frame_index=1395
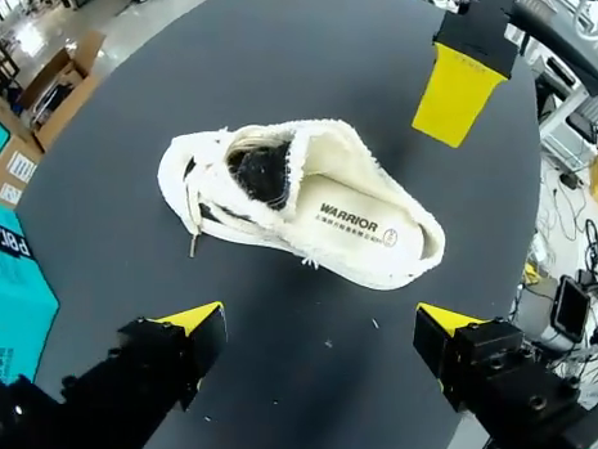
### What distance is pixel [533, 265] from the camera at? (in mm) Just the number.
948

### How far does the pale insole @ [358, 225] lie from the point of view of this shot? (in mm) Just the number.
219

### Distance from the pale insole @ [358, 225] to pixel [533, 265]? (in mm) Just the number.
1320

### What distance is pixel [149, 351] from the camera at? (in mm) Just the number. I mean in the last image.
63

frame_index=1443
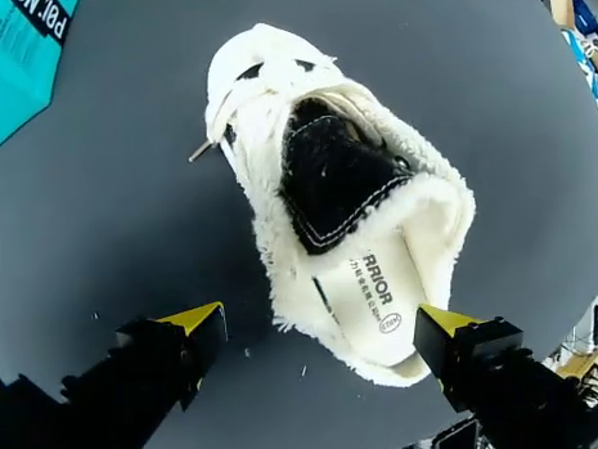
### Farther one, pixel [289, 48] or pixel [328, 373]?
pixel [328, 373]

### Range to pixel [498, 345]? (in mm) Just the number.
57

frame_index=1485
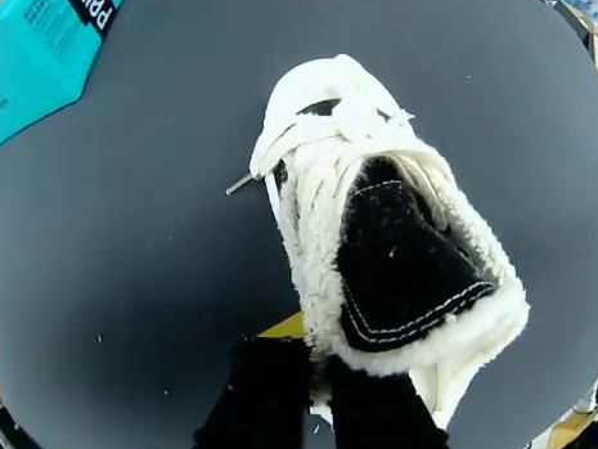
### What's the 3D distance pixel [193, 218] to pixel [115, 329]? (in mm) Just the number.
116

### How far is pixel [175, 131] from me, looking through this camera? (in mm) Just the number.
185

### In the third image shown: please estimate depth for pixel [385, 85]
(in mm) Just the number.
189

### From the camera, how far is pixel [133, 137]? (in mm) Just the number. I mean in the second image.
186

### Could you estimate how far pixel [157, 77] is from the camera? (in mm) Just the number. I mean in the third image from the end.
328

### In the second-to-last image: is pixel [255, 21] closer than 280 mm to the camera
yes

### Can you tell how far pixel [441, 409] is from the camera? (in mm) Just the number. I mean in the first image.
194

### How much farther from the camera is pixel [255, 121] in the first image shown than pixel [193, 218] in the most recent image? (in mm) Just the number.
114

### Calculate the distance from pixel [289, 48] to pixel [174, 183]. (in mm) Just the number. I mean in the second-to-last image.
125

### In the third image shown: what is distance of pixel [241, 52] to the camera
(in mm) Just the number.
194

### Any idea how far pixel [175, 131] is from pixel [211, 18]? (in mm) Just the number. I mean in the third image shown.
131

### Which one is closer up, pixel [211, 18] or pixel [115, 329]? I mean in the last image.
pixel [115, 329]

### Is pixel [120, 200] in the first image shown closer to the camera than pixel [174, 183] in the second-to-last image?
no

